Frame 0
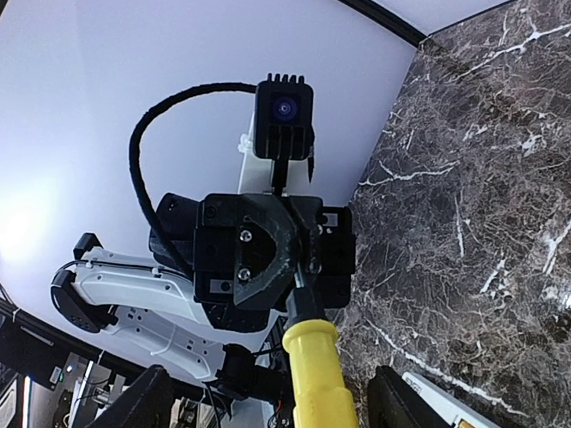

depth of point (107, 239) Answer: 67.8 cm
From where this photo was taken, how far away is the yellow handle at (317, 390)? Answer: 8.6 cm
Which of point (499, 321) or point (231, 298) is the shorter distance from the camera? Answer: point (231, 298)
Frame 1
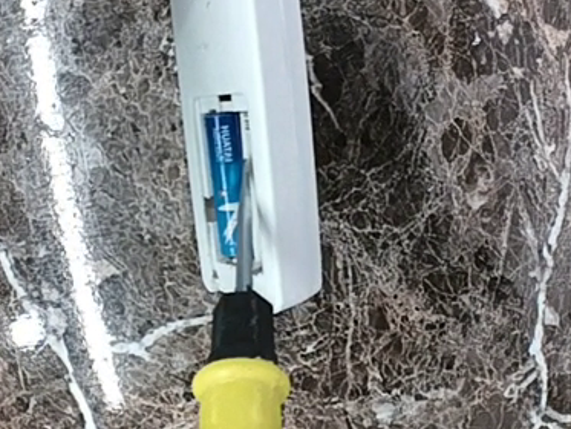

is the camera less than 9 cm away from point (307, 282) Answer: no
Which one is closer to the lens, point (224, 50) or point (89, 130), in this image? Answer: point (224, 50)
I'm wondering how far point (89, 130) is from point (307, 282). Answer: 13.1 cm
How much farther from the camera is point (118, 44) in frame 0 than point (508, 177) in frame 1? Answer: 36.7 cm
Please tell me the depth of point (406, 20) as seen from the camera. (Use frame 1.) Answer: 22.0 cm
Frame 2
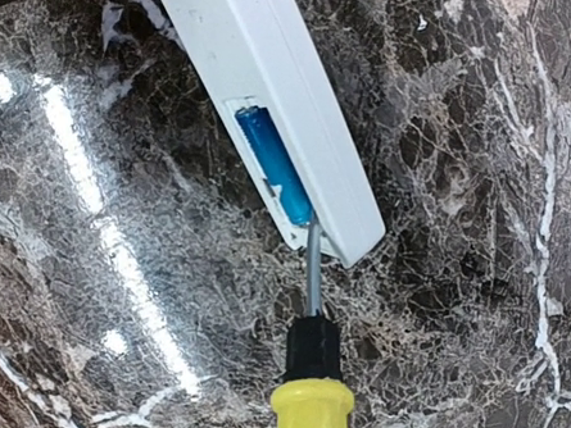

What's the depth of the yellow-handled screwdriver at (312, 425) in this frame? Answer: 8.1 cm
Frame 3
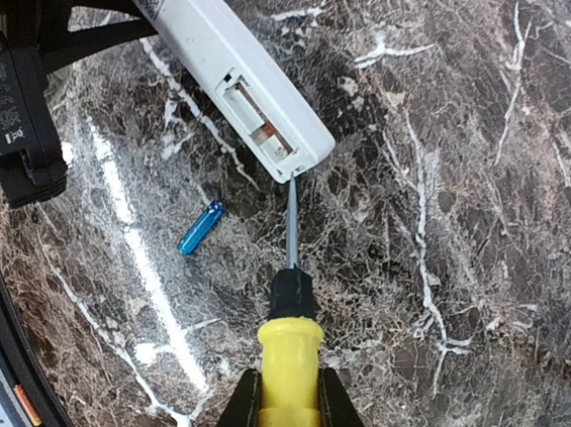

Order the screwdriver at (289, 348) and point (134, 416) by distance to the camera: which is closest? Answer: the screwdriver at (289, 348)
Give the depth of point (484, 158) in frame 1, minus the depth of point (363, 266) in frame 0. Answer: -30.1 cm
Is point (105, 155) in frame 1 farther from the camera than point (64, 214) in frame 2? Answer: yes
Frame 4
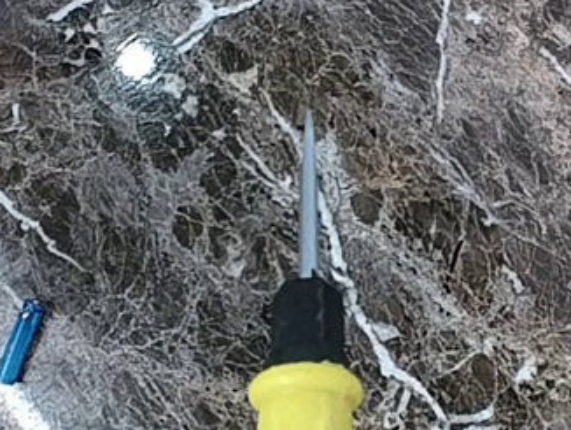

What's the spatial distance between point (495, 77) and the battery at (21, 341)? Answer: 26.7 cm
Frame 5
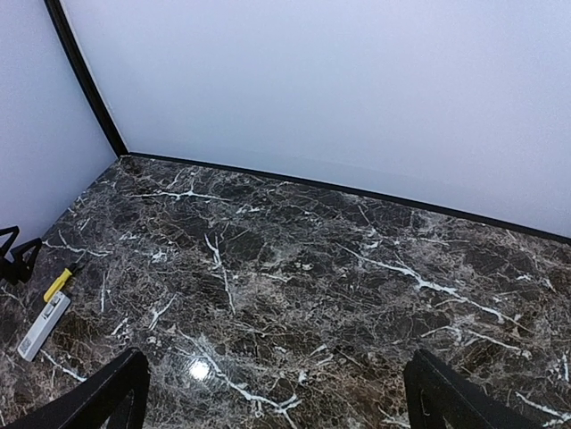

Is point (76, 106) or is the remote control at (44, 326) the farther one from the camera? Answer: point (76, 106)
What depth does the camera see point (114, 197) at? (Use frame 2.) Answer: 16.7 cm
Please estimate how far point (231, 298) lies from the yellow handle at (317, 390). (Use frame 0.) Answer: 13.4 cm
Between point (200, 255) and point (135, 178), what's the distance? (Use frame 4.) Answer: 4.8 cm
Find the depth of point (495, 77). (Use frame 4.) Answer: 29.1 cm
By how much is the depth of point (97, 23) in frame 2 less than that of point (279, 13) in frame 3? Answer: 7.8 cm
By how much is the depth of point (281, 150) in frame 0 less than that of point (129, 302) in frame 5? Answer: 24.2 cm
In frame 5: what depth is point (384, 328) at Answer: 36.1 cm
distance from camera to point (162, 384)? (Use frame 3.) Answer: 23.7 cm
